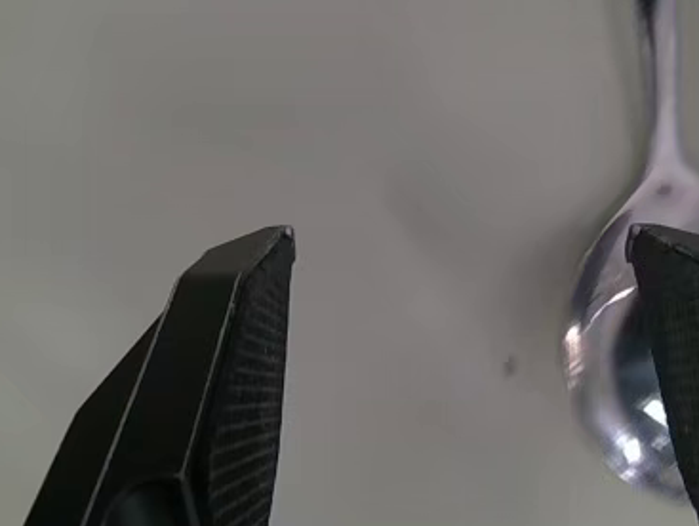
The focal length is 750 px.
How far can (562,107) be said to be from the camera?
0.119 meters

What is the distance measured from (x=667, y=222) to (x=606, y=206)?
11 mm

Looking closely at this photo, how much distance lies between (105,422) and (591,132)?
8.9 cm

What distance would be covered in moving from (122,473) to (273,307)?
0.030 metres

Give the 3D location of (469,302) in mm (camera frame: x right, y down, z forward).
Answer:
(21, 7, 131)

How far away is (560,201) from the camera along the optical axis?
125 mm

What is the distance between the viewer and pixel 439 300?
131 millimetres

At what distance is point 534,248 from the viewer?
0.128 m

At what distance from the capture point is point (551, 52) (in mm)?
115

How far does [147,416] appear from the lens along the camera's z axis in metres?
0.063

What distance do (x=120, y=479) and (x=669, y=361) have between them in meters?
0.065

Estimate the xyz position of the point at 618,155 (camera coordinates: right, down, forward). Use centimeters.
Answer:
(4.4, -1.8, 12.2)

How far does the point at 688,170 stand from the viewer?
124mm

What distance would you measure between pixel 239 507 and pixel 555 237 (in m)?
0.078

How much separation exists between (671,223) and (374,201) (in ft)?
0.167

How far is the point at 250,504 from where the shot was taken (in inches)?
2.90

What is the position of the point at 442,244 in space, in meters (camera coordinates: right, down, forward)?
(0.016, -0.003, 0.128)

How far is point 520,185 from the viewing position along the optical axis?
0.124 m
